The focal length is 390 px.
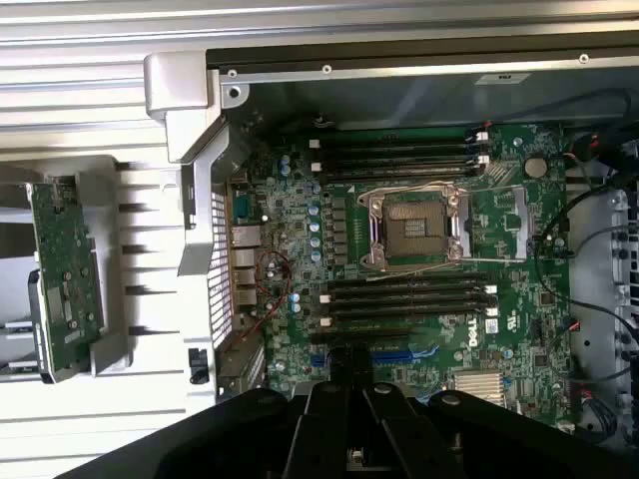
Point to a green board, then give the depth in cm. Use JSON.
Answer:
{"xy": [65, 269], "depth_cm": 31.6}

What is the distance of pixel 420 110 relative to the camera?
0.30m

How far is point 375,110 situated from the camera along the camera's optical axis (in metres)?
0.30

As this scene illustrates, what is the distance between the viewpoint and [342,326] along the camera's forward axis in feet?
1.19

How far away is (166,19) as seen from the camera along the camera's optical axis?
0.37m

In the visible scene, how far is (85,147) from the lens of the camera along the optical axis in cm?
37.2

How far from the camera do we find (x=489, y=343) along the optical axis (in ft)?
1.19

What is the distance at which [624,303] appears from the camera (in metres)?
0.35

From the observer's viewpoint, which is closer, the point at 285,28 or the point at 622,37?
the point at 622,37

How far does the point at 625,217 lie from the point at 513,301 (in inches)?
4.83

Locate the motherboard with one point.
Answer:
(519, 259)

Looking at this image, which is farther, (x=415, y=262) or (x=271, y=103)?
(x=415, y=262)

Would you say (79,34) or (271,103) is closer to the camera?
(271,103)

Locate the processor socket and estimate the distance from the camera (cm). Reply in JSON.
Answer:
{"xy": [414, 225], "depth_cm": 35.9}

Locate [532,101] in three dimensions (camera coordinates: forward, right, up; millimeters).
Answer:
(294, 161, 108)

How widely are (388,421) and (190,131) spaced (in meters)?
0.18

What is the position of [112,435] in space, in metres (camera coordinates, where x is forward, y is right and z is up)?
(0.382, -0.203, -0.188)

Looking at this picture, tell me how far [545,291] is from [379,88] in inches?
9.98

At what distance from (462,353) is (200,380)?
0.827 feet

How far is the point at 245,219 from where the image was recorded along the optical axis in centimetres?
35.4
